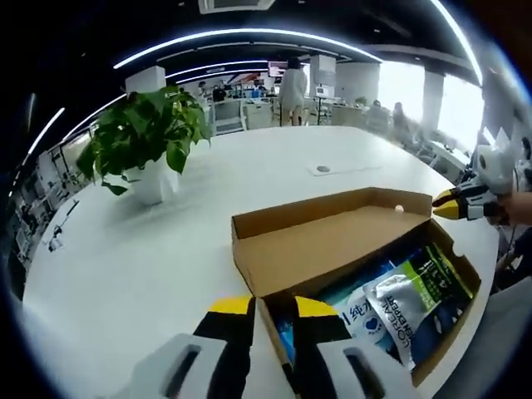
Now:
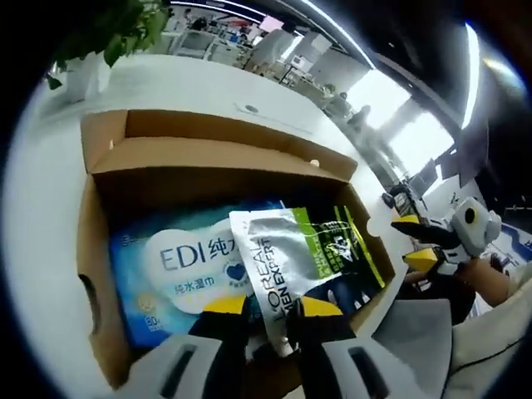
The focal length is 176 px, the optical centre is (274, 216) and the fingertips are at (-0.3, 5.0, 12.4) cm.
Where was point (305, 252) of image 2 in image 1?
[415, 294]
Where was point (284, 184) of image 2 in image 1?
[387, 246]
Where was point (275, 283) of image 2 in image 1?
[400, 324]
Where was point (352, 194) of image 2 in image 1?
[436, 228]
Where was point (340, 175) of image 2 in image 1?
[423, 214]
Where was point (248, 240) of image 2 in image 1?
[379, 301]
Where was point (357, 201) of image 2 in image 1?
[441, 232]
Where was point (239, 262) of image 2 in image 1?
[374, 316]
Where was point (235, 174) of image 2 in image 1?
[355, 262]
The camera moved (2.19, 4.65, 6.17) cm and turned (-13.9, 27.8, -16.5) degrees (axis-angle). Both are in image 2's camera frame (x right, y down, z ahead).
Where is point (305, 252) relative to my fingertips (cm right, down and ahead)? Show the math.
Match in image 1: (415, 294)
Lens distortion: too large to triangulate
Depth ≈ 14.8 cm
Right of the camera = (x − centre x) × depth / focal length = (305 − 274) × 14.8 / 176 = 2.6 cm
Down from the camera = (y − centre y) × depth / focal length = (252 − 216) × 14.8 / 176 = 3.0 cm
From the fingertips = (right, down, depth) − fingertips = (2.6, 3.0, 14.8) − (-0.3, 5.0, 12.4) = (2.9, -2.0, 2.4) cm
Between the fingers? no
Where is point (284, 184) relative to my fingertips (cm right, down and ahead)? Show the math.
Match in image 1: (387, 246)
Lens distortion: too large to triangulate
Depth ≈ 17.4 cm
Right of the camera = (x − centre x) × depth / focal length = (284 − 274) × 17.4 / 176 = 1.0 cm
Down from the camera = (y − centre y) × depth / focal length = (184 − 216) × 17.4 / 176 = -3.2 cm
From the fingertips = (right, down, depth) − fingertips = (1.0, -3.2, 17.4) − (-0.3, 5.0, 12.4) = (1.3, -8.2, 5.0) cm
Between the fingers? no
